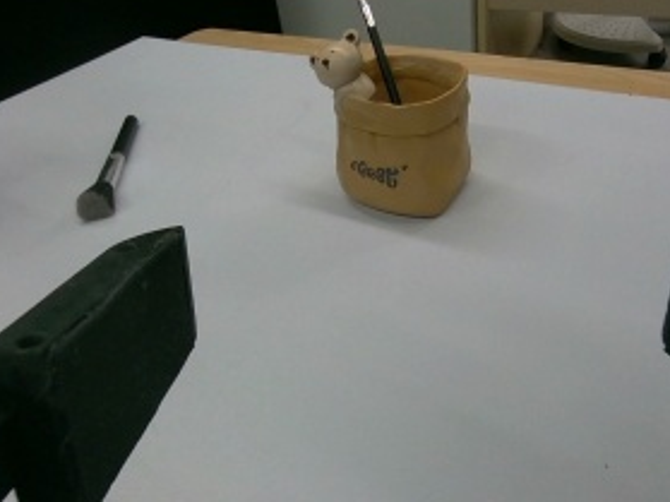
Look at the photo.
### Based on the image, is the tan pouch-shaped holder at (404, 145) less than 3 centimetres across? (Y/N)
N

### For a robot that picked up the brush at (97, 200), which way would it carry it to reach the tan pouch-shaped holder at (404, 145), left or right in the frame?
right

